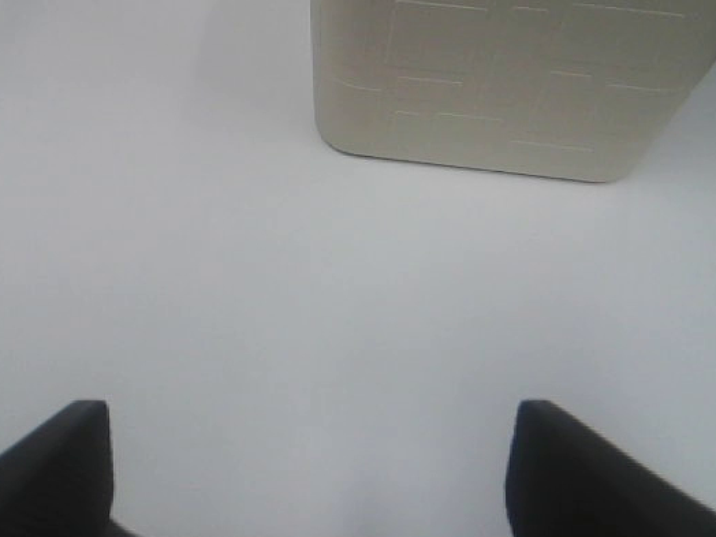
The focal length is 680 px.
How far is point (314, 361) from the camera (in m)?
0.302
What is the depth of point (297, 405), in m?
0.289
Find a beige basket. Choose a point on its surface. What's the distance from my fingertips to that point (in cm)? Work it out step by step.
Where the fingertips would meet: pixel (311, 449), depth ≈ 12.0 cm
Beige basket: pixel (515, 78), depth ≈ 31.1 cm
Ahead = object depth - fingertip depth = 31.1 - 12.0 = 19.1 cm
Right of the fingertips ≈ 9.3 cm
Down from the fingertips ≈ -11.8 cm
Straight-line distance = sqrt(ahead^2 + right^2 + down^2) = sqrt(19.1^2 + 9.3^2 + (-11.8)^2) = 24.3 cm
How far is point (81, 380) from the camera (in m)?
0.292
